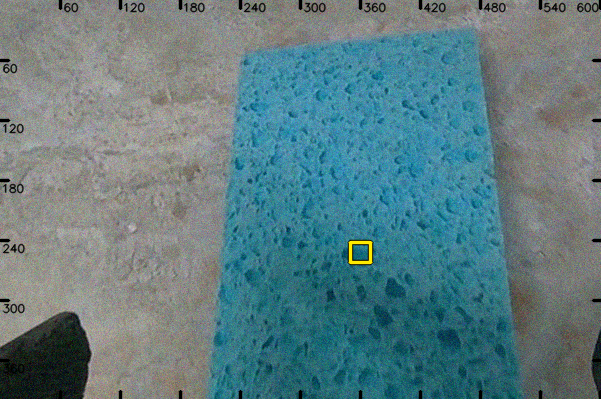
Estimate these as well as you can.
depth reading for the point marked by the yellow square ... 142 mm
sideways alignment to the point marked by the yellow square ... Right 5 mm
